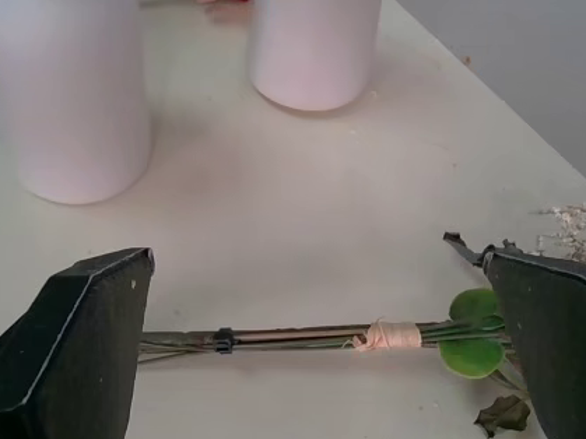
**Question:** Is point (284, 357) more in the foreground than point (343, 259)? Return a boolean.
**Answer:** true

**Question:** Which is closer: point (193, 229), point (246, 99)? Reply in plain English.
**Answer:** That's point (193, 229).

**Question:** Work out how much farther point (407, 21) lies from the camera than point (403, 341) does. Measure in centimetres. A rough figure will do. Reply in plain English.
**Answer:** by 20 centimeters

**Question:** Give the depth of point (460, 255) relative to the camera. Measure in centimetres. A rough figure will do. Reply in plain English.
**Answer:** About 32 centimeters from the camera.

**Question:** Tell me how far it is between point (284, 357) and point (193, 229). Measure in centimetres. A rough figure will do. Reply in plain English.
**Answer:** Looks like 8 centimeters.

